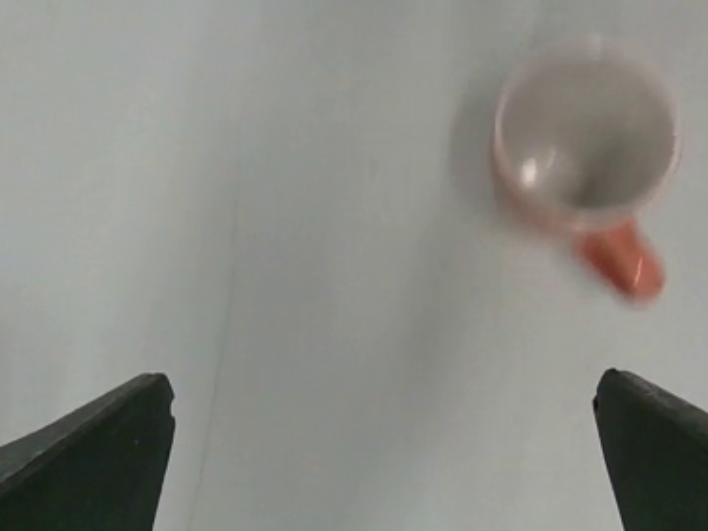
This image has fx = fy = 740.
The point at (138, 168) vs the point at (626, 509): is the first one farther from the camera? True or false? true
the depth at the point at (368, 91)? 14.5 inches
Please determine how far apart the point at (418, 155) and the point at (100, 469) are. 10.5 inches
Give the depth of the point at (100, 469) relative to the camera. 4.5 inches
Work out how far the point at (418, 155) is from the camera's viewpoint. 14.1 inches
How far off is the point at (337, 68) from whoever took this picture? 14.6 inches
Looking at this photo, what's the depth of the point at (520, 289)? 13.4 inches
